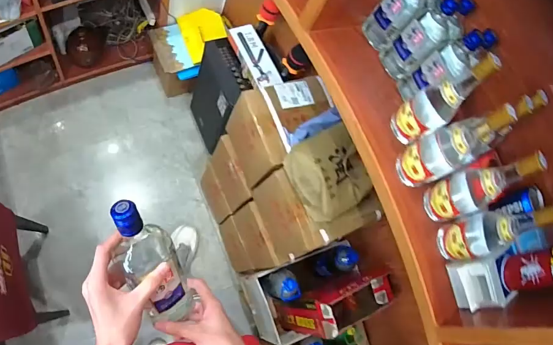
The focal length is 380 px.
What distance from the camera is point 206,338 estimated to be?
1.532 feet

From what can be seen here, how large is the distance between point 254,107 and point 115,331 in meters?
0.728

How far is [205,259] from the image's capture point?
1.502 m

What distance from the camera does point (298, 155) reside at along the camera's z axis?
0.933 metres

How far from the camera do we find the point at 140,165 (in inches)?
61.07

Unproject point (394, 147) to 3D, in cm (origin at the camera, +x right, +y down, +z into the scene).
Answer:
(23.5, -5.2, 71.7)

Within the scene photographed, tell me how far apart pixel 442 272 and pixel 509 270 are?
0.141 metres

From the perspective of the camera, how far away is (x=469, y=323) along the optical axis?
2.103 ft

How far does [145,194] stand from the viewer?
153.6 centimetres

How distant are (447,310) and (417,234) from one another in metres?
0.166

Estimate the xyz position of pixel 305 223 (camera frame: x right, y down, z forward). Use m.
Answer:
(0.075, 0.129, 0.953)

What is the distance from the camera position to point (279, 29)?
132.4cm

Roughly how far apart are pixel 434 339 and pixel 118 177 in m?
1.345

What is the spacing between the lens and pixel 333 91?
28.32 inches

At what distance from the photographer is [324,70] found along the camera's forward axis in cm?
72.4

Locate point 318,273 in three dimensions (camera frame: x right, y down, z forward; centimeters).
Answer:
(15.7, 35.1, 130.5)
